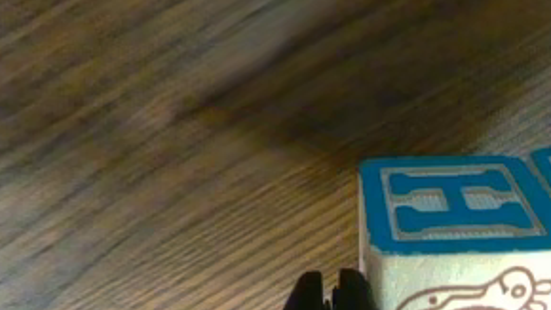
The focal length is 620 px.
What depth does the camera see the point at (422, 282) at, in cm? 8.7 cm
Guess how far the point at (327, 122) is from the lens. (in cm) 10.9 cm
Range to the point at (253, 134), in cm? 10.5 cm
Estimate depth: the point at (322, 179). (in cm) 11.3 cm
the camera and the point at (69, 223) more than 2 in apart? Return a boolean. true
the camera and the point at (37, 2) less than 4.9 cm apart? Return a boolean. false
